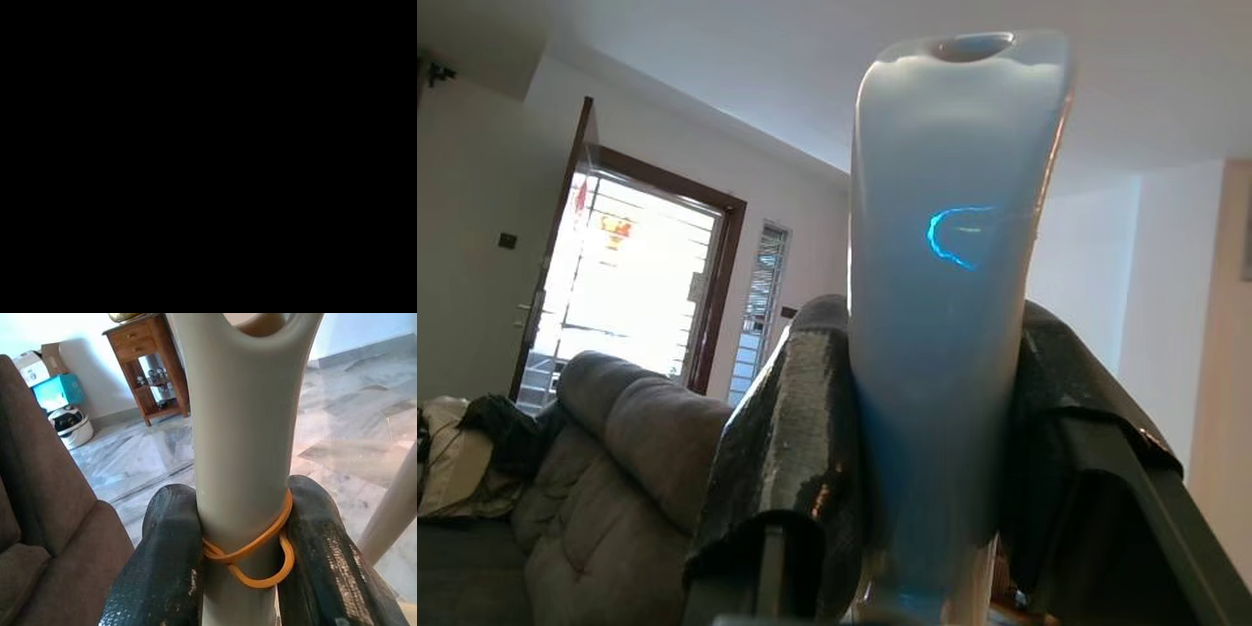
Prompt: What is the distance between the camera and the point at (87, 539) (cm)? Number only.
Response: 80.5

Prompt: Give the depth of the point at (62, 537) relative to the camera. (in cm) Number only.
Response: 77.3

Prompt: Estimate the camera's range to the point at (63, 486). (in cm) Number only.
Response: 79.5

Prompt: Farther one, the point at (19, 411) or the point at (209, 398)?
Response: point at (19, 411)

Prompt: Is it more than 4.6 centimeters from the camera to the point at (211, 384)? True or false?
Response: true

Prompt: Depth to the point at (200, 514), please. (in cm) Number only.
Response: 7.8

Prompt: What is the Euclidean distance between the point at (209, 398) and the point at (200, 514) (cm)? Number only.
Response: 2.6

